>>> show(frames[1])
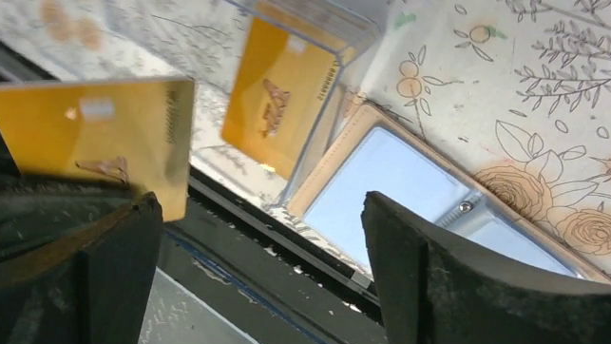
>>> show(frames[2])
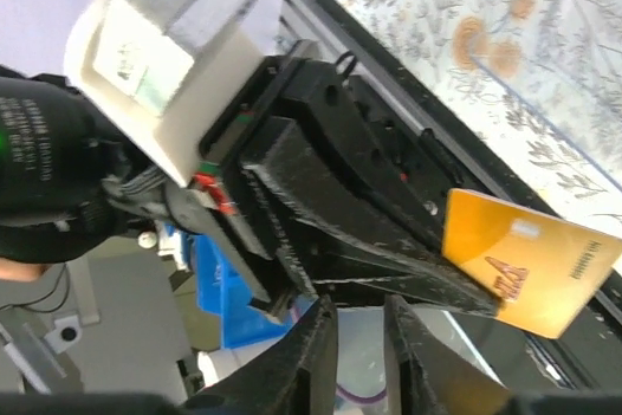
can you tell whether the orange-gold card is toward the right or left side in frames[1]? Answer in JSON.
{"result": "left"}

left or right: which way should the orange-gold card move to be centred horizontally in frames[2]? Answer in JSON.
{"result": "left"}

